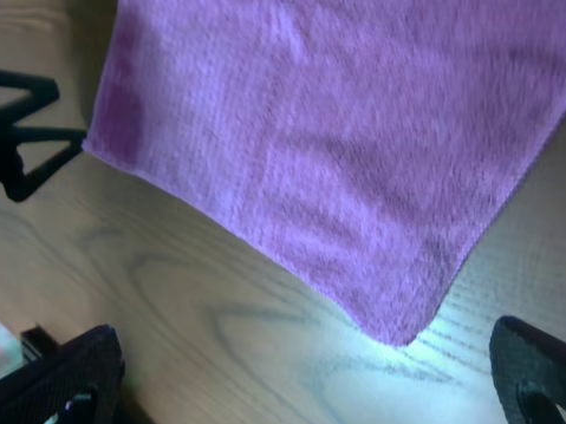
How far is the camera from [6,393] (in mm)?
64

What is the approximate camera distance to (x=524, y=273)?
0.163 metres

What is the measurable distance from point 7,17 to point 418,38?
0.492 m

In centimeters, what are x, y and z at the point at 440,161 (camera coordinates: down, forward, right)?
(-2.4, 17.7, 7.4)

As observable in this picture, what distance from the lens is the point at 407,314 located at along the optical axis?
196 mm

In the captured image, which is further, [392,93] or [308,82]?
[308,82]

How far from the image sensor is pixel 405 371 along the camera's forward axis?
0.204 metres

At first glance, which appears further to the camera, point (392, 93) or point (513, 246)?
point (392, 93)

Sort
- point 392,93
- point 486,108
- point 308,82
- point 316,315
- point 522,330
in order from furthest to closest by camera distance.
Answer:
point 316,315
point 308,82
point 392,93
point 486,108
point 522,330

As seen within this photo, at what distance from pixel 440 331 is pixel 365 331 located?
0.040 metres

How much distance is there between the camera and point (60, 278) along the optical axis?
0.465m

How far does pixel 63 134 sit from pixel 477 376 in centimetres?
34.9

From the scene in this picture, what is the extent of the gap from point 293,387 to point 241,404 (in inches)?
2.37

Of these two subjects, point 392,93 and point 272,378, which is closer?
point 392,93

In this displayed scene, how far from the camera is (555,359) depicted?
68 mm

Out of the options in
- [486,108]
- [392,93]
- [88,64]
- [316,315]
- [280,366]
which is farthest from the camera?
[88,64]

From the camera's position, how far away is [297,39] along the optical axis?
0.696 feet

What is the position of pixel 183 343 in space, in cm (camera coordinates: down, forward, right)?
(11.1, 32.8, -8.4)

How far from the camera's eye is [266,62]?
229 mm

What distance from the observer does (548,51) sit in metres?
0.146

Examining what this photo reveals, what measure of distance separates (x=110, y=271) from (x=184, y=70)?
0.723 feet

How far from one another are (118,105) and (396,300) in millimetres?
261

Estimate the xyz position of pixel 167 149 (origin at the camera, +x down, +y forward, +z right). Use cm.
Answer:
(-4.9, 30.3, -9.0)
